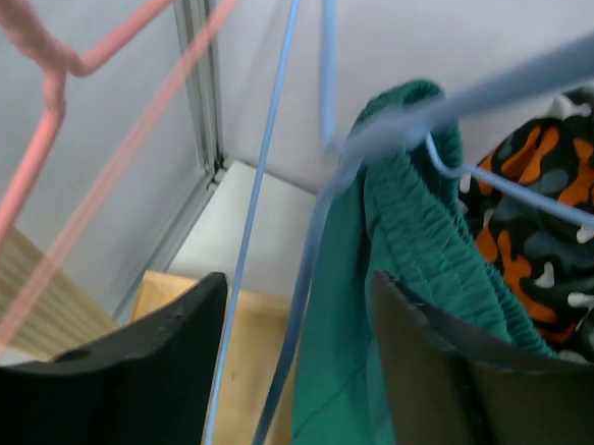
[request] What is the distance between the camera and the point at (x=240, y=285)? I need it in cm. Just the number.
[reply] 55.0
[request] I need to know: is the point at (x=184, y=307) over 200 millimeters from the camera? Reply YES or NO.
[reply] NO
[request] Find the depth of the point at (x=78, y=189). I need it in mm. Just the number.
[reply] 378
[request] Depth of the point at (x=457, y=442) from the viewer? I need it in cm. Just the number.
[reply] 6.4
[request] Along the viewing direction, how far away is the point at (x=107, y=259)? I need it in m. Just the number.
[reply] 0.485
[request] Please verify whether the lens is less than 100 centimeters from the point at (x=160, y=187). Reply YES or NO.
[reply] YES
